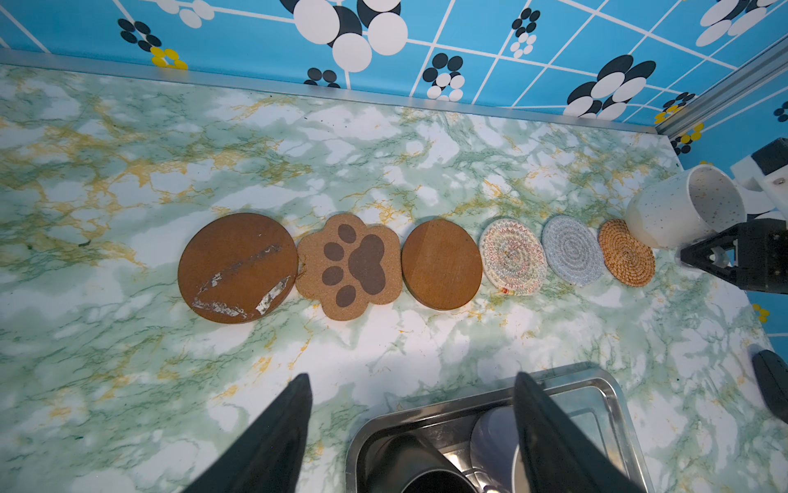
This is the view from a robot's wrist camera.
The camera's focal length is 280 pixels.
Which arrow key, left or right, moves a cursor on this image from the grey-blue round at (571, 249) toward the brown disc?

left

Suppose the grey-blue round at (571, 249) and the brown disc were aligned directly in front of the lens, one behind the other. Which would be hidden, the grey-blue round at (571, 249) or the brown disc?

the grey-blue round

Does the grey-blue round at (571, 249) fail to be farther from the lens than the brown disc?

no

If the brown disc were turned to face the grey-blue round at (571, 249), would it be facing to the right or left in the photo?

right

